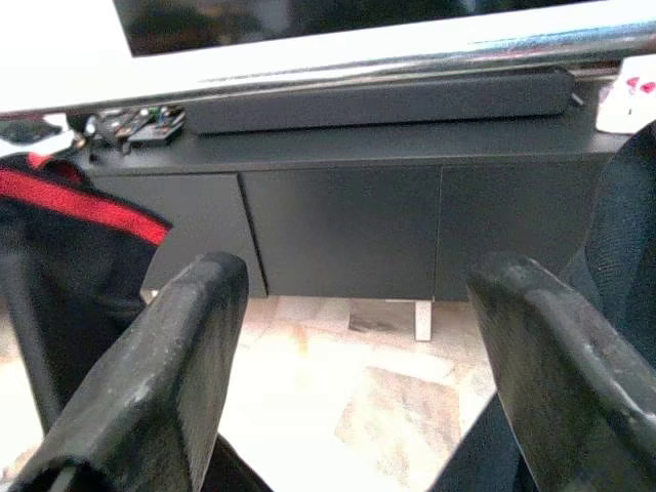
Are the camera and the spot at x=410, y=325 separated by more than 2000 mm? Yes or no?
No.

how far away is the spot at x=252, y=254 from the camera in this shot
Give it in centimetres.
89.2 cm.

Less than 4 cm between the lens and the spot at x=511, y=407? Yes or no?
No.

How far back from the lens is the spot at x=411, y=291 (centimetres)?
86.6 cm.

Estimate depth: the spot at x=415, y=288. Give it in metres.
0.861 m.

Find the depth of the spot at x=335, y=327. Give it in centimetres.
111.8 cm.

